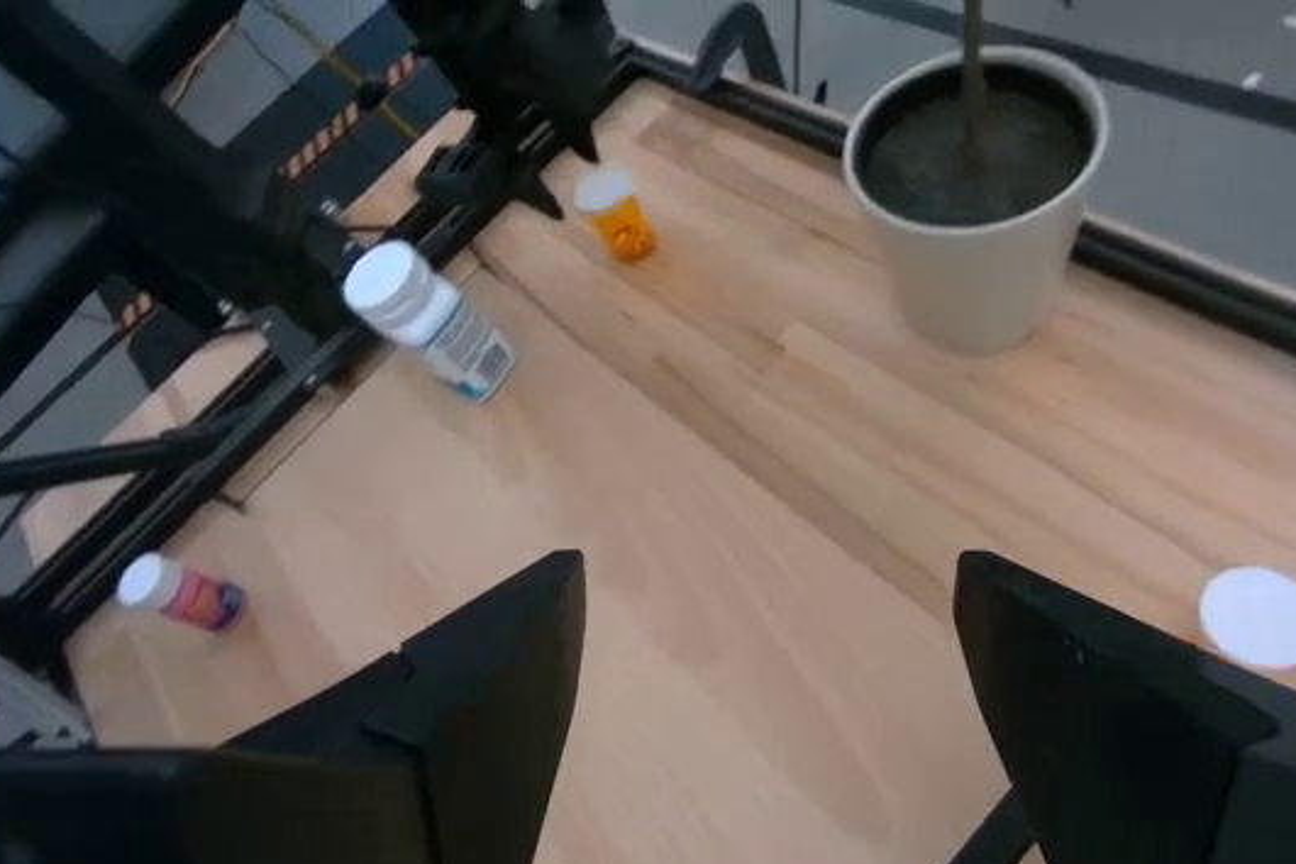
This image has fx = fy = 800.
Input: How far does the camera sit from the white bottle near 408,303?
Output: 371 millimetres or so.
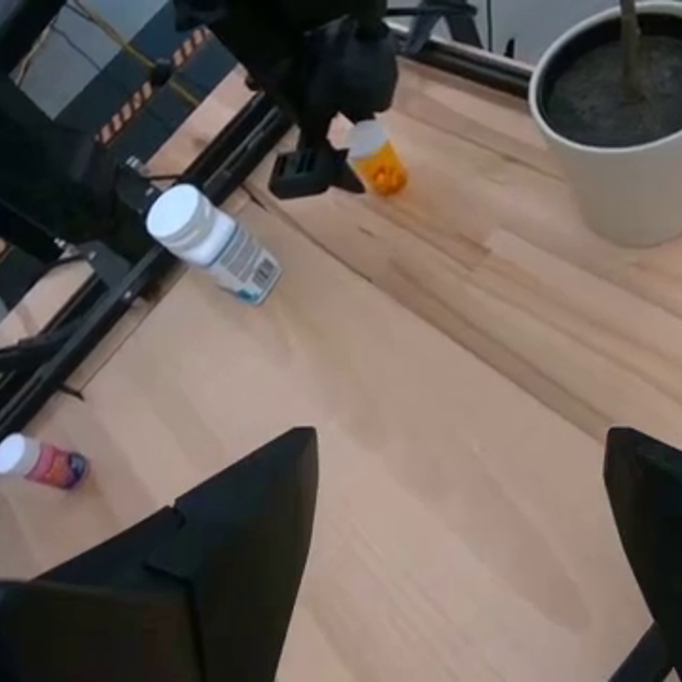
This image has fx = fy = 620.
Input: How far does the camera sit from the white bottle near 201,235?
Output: 376 millimetres or so.
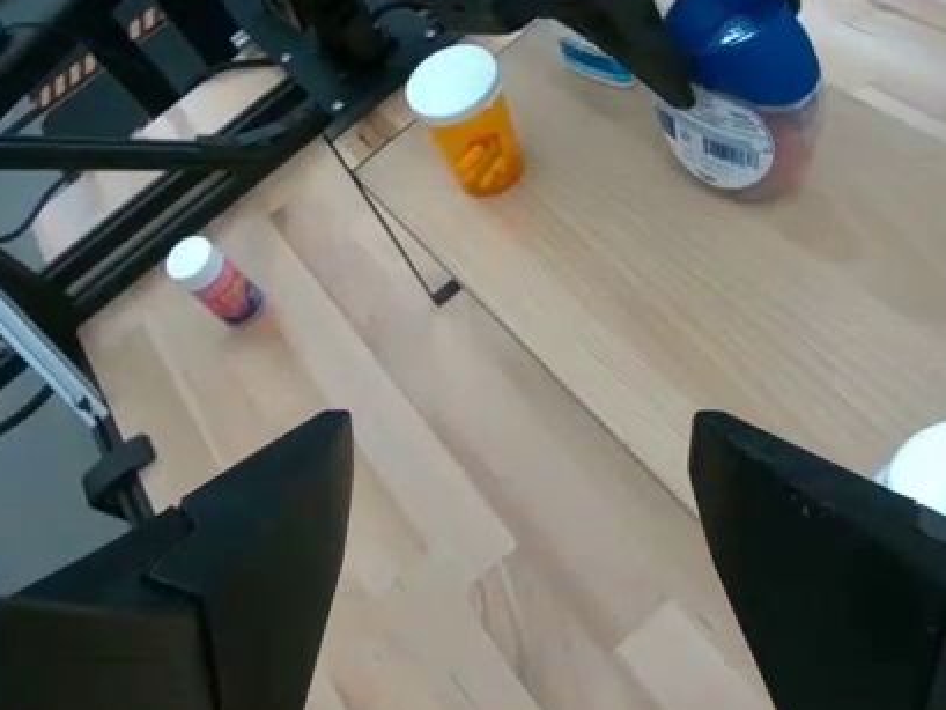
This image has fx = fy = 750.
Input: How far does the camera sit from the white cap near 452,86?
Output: 347 millimetres or so.
